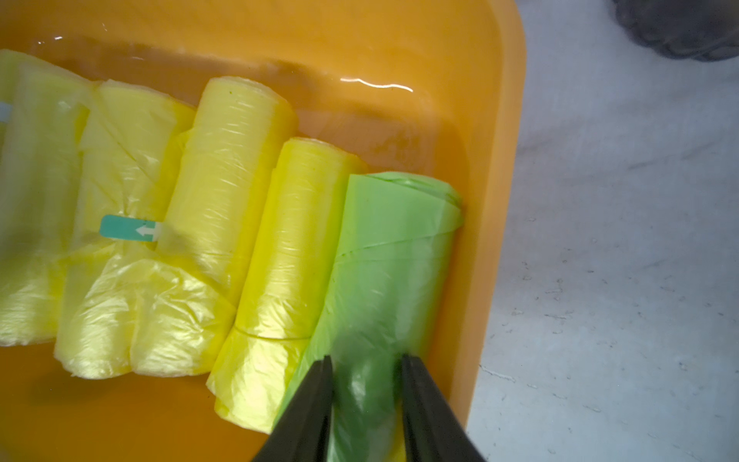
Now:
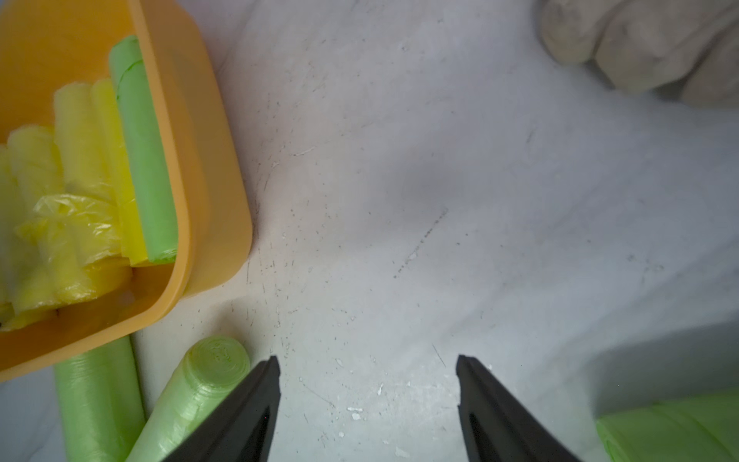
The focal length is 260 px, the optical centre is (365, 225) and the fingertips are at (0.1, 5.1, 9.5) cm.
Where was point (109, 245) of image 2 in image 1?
[197, 360]
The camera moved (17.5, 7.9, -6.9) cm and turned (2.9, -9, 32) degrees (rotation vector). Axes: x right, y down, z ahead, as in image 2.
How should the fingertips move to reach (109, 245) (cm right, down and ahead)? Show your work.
Same point in image 1: (197, 360)
Lens distortion: small
Corrected for the turn = (197, 360) rotated by (-2.9, 9, -32) degrees = (338, 425)
Disparity in x = 338 − 109 = 229 px
Pixels from centre = 338 − 365 = -27 px
Depth = (focal length × move right − pixels from centre × move ahead) ÷ disparity = (260 × 17.5 − (-27) × (-6.9)) ÷ 229 = (4550 − 186.3) ÷ 229 = 4363.7 ÷ 229 = 19.1 cm
Right of the camera ≈ -18.8 cm
Down from the camera ≈ 1.3 cm
From the fingertips = (right, down, depth) − fingertips = (-18.8, 1.3, 19.1) − (0.1, 5.1, 9.5) = (-18.9, -3.8, 9.6) cm
Between the fingers? no
